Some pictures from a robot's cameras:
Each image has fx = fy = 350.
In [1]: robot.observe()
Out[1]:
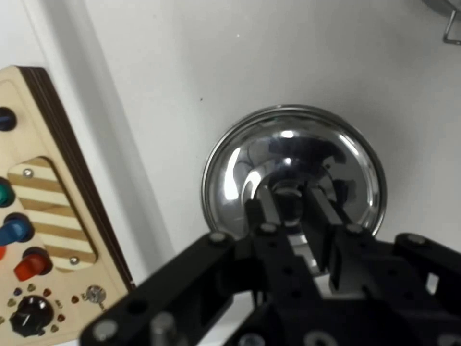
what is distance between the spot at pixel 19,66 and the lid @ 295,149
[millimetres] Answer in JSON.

{"value_mm": 181}

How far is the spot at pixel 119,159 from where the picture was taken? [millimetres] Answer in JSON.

{"value_mm": 242}

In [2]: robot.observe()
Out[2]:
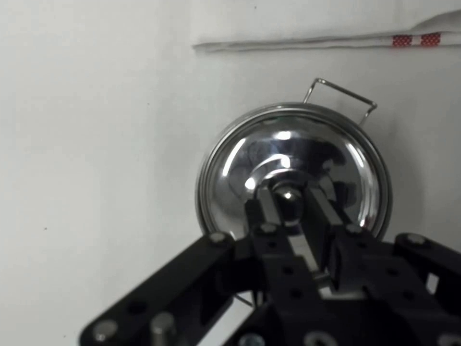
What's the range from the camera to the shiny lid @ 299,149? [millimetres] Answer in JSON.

{"value_mm": 182}

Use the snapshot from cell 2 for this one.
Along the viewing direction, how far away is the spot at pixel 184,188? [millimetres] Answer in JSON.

{"value_mm": 237}

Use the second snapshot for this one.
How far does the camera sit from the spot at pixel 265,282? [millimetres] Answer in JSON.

{"value_mm": 101}

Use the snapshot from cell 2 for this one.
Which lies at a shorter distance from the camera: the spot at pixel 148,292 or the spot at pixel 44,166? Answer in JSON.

{"value": "spot at pixel 148,292"}

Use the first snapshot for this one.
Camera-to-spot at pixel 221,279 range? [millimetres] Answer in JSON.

{"value_mm": 115}

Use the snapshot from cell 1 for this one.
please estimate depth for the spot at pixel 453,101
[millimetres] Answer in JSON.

{"value_mm": 219}

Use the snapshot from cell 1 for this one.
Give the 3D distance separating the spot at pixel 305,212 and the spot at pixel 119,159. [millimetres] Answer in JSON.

{"value_mm": 139}

